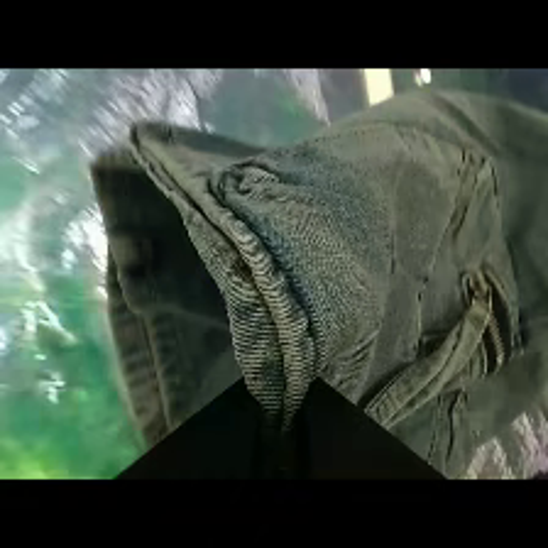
[request] The surface at 67,355 is how far from the camera (cm)?
[reply] 27.9 cm
[request] The surface at 99,233 is how far from the camera (cm)?
[reply] 29.6 cm
[request] The surface at 106,133 is how far from the camera (cm)?
[reply] 30.7 cm
[request] The surface at 182,103 is how far from the camera (cm)?
[reply] 33.2 cm
[request] The surface at 74,148 is how far from the camera (cm)?
[reply] 29.8 cm
[request] The surface at 77,390 is how far from the camera (cm)?
[reply] 27.8 cm
[request] Please report the distance between the lens and the surface at 50,333. In cm, please.
[reply] 27.7 cm
